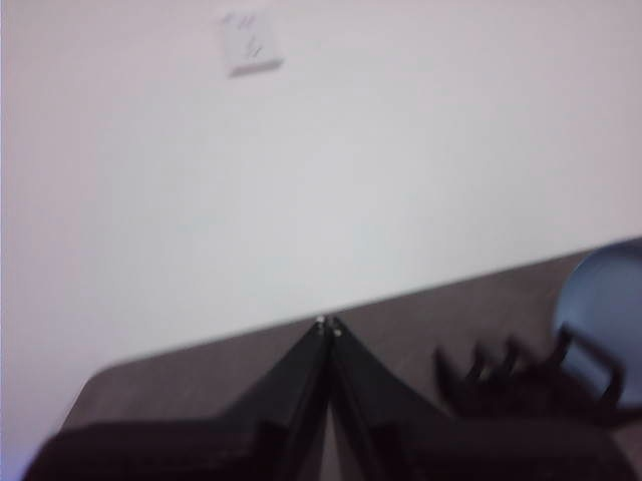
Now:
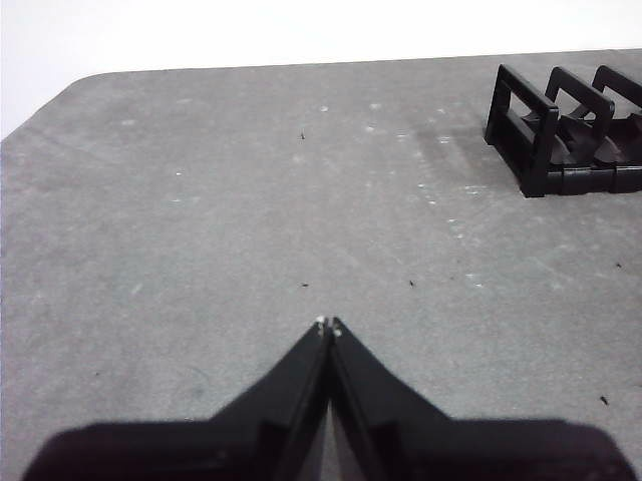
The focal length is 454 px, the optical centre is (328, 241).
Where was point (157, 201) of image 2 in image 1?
out of view
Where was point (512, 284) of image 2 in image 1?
out of view
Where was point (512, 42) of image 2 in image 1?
[437, 275]
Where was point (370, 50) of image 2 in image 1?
[328, 305]
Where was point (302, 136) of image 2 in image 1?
hidden
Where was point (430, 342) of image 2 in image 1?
out of view
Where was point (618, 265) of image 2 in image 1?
out of view
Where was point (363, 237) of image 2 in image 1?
out of view
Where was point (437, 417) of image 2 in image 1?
on the gripper
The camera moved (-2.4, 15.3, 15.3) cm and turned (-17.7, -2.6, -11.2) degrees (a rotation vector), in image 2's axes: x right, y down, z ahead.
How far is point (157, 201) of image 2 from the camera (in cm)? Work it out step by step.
In image 1: out of view, so can't triangulate
Depth ≈ 39.5 cm
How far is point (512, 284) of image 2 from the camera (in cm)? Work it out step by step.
In image 1: out of view, so can't triangulate
Depth ≈ 30.4 cm
